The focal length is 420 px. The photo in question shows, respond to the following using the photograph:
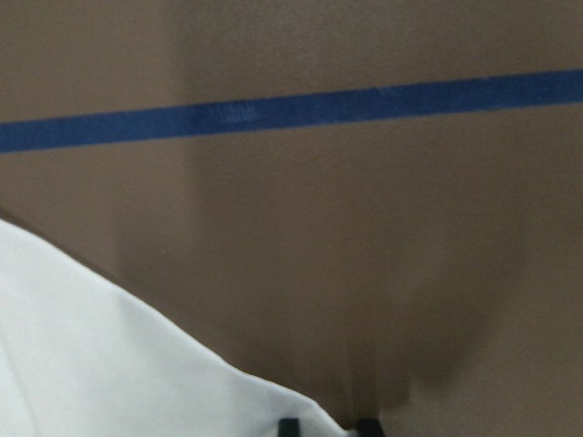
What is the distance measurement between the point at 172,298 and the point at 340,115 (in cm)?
8.6

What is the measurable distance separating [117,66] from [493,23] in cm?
12.0

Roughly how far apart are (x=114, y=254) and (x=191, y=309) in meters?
0.033

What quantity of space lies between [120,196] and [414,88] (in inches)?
4.09

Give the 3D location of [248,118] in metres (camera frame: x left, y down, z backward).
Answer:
(0.015, -0.032, -0.138)

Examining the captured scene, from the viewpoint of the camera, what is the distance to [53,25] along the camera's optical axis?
0.137 metres

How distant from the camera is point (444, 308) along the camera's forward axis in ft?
0.472

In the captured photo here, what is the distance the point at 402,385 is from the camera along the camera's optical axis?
0.149 meters

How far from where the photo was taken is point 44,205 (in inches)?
5.77

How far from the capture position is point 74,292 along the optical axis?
5.85 inches

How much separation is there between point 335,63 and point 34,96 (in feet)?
0.331

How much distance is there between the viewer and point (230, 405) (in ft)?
0.492

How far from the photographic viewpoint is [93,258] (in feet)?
0.488

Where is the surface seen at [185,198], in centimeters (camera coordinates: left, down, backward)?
(3.6, -0.6, -14.3)

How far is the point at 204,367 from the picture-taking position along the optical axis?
0.149 metres

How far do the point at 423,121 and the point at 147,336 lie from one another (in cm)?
11.9

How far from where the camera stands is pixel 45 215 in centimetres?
14.7

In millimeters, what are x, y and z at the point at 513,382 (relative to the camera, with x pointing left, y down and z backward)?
(-77, 58, -146)
